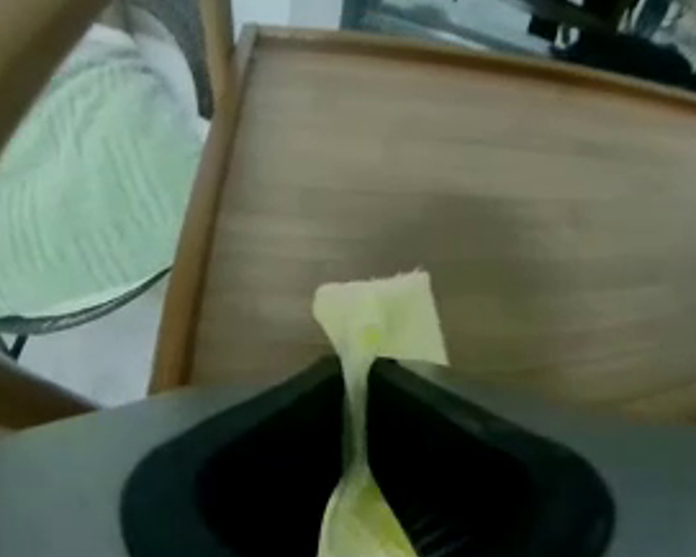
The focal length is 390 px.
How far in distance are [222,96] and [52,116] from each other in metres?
0.292

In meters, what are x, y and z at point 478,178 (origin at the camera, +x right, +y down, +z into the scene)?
(0.078, -0.057, 0.218)

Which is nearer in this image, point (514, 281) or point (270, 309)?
point (270, 309)

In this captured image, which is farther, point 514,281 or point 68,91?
point 68,91

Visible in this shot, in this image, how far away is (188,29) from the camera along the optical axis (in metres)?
0.470

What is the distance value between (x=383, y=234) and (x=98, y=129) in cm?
34.4

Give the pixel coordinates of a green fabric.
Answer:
(44, 204)

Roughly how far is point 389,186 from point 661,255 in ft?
0.602

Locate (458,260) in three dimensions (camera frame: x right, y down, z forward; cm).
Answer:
(5.5, -0.8, 19.2)

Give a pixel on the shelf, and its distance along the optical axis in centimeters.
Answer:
(545,268), 19.7 centimeters

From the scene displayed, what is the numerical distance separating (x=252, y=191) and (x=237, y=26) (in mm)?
522

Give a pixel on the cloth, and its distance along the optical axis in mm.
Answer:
(383, 324), 126 mm

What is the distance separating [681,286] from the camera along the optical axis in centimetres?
20.4

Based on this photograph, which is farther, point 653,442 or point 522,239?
point 522,239

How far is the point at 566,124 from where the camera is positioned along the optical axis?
253 mm

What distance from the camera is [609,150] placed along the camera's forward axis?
0.819ft

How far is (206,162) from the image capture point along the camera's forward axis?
18.4 cm

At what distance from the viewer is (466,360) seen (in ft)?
0.560

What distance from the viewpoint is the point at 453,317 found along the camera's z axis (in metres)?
0.179

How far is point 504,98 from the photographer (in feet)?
0.837
